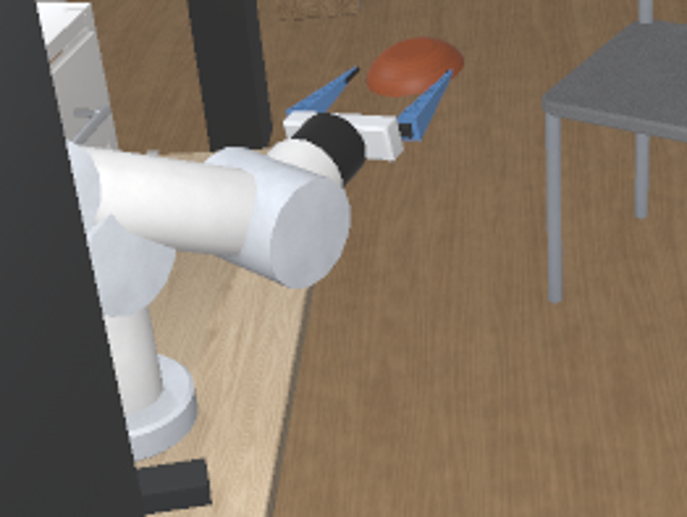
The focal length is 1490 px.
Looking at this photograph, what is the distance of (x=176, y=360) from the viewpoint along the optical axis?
1467 millimetres

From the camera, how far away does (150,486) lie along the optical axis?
1.270 metres

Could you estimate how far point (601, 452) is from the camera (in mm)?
2749

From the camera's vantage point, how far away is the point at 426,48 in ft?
5.027

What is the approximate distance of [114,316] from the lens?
1.257 meters

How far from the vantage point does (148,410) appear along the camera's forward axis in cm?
134.2
